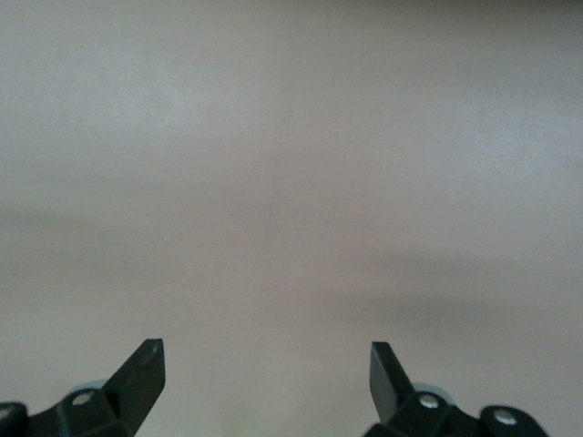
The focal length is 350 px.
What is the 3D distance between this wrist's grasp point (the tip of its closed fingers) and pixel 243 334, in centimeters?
48.5

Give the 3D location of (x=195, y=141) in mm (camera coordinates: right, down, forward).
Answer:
(-160, -127, 571)

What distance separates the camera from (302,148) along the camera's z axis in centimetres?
57.1

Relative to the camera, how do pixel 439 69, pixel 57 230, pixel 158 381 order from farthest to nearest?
pixel 57 230 → pixel 439 69 → pixel 158 381

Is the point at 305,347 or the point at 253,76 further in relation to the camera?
the point at 305,347

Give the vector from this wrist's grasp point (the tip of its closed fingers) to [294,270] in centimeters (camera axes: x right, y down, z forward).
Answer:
(1.2, 2.7, 44.0)

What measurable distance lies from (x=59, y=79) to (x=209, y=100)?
0.241 m

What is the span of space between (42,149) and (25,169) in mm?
45

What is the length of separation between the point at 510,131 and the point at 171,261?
599 mm

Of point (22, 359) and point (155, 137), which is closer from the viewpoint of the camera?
point (155, 137)

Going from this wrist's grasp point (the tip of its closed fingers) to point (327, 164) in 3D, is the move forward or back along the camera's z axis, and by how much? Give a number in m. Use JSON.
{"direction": "forward", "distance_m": 0.411}

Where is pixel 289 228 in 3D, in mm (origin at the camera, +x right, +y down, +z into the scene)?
(-8, 14, 592)

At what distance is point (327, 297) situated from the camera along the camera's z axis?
60.9 cm

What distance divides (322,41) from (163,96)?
266 mm

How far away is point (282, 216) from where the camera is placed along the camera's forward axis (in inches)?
23.20

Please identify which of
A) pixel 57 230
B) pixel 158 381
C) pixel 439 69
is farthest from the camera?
pixel 57 230

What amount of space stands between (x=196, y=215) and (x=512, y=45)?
56.9cm

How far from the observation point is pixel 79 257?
0.603 metres

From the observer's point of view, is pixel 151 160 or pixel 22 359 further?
pixel 22 359

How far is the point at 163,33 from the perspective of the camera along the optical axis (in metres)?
0.544

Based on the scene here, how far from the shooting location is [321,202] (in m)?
0.585

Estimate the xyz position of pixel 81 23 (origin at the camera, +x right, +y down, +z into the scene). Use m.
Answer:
(-0.330, -0.306, 0.543)

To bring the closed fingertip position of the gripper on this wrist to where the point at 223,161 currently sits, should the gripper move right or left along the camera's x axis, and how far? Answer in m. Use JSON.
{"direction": "left", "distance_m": 0.104}

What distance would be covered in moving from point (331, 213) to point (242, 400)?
1.241 feet

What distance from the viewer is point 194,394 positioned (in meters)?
0.640

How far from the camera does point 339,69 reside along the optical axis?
0.550 m

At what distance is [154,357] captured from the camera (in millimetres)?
138
